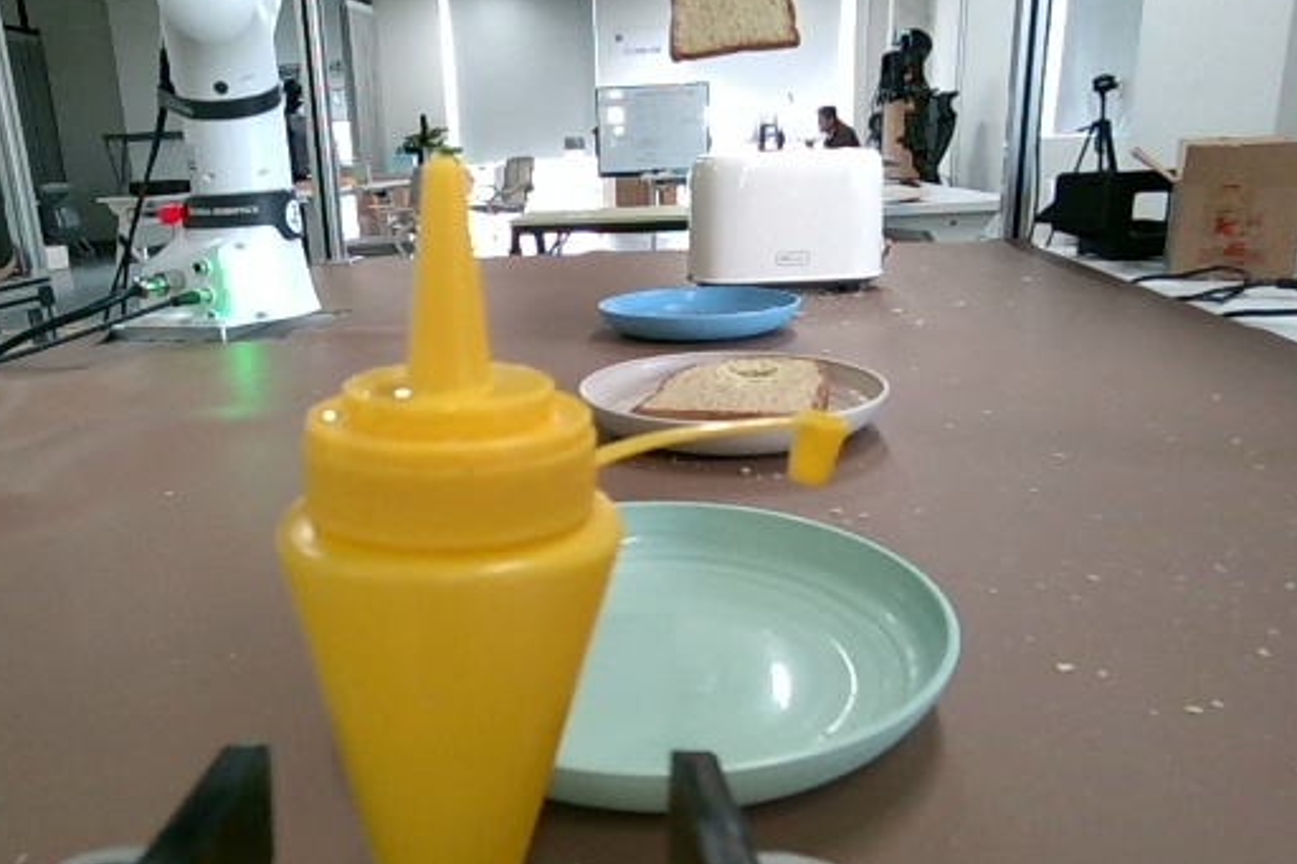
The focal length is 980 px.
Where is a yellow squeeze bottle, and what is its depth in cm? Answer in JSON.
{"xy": [447, 546], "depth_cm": 11.3}
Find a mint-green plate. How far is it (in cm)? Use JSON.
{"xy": [773, 644], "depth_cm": 34.8}
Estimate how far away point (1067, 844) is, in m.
0.252
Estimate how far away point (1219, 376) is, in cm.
71.1
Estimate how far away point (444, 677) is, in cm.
11.6
